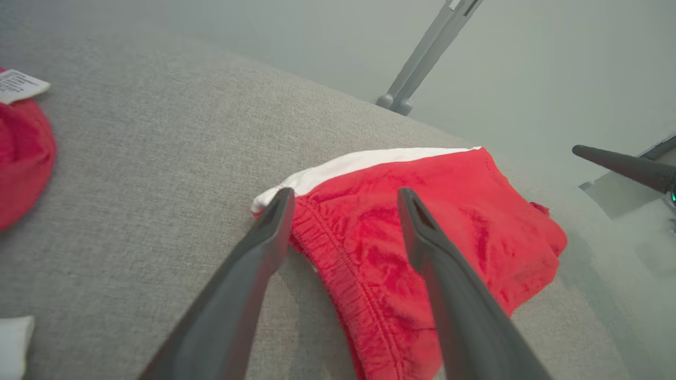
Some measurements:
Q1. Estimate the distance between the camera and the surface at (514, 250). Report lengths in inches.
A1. about 8.6 inches

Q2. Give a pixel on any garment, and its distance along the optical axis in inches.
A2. (380, 236), 6.2 inches

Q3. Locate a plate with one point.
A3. no plate in view

